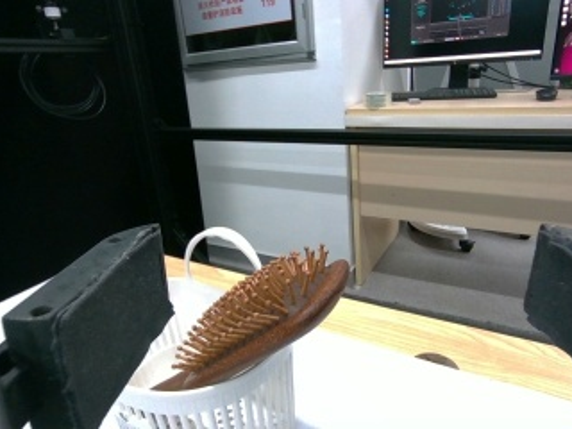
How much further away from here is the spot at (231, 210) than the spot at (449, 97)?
0.39 m
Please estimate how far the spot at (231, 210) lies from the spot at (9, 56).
0.95 m
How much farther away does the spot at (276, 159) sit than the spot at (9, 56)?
0.34 m
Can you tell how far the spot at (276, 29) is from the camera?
1.39 m
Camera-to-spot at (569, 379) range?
0.35 m
